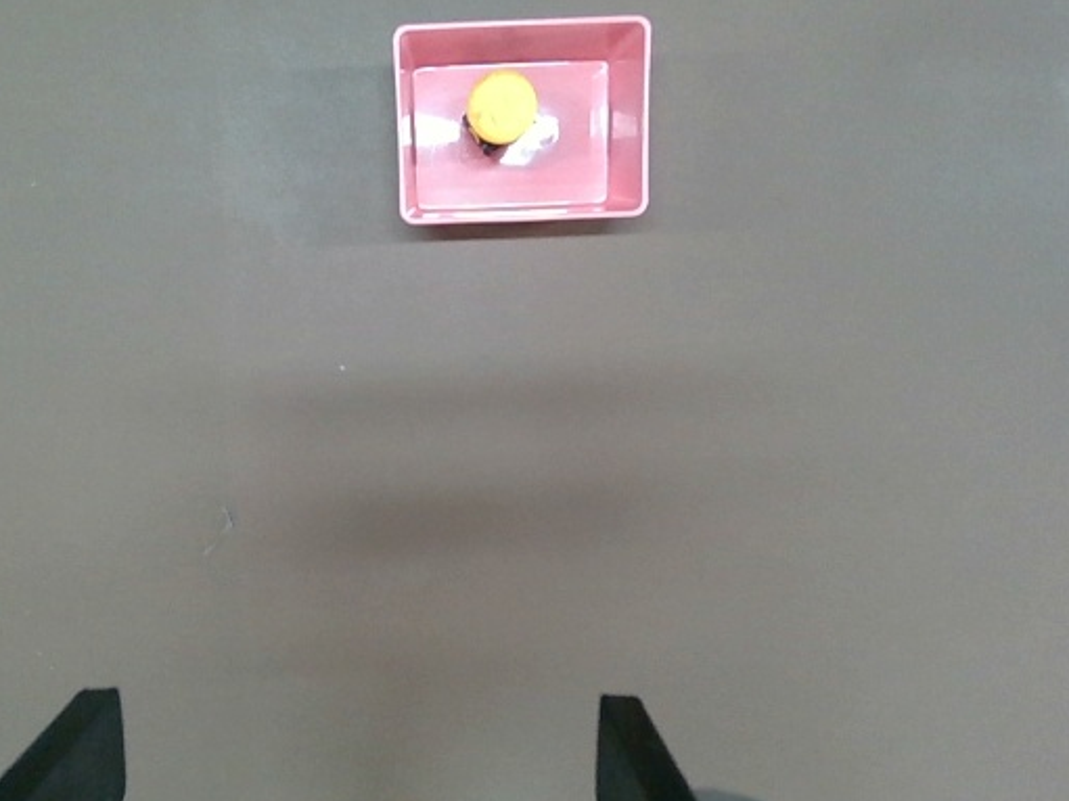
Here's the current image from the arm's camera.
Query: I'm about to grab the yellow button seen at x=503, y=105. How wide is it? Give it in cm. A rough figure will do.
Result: 4 centimetres
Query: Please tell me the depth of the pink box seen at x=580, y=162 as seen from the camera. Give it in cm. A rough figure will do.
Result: 53 centimetres
